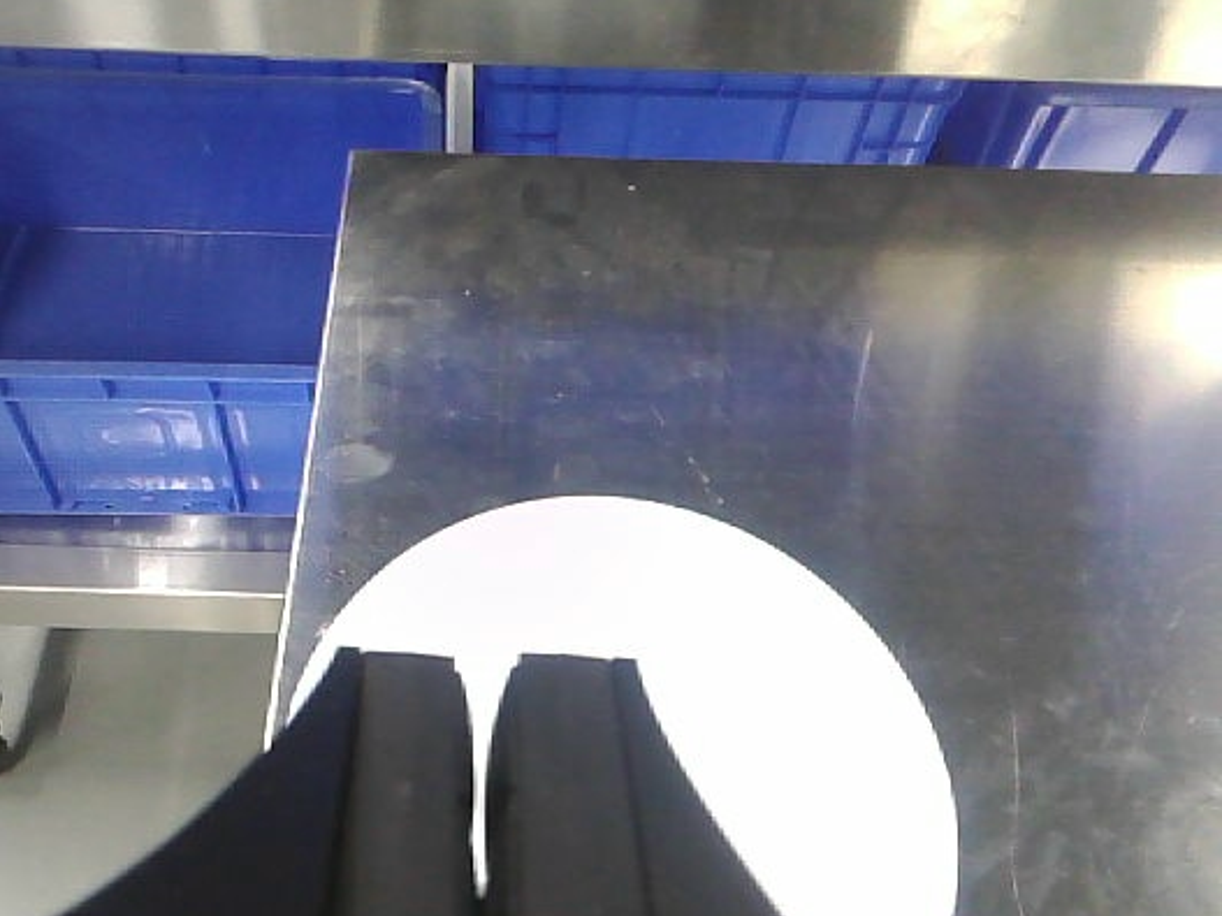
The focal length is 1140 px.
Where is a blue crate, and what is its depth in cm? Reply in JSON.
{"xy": [54, 309], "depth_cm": 101.5}
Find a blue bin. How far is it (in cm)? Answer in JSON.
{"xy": [1079, 126], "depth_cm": 86.2}
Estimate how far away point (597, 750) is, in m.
0.10
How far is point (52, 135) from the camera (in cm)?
99.3
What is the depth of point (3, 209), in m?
1.05
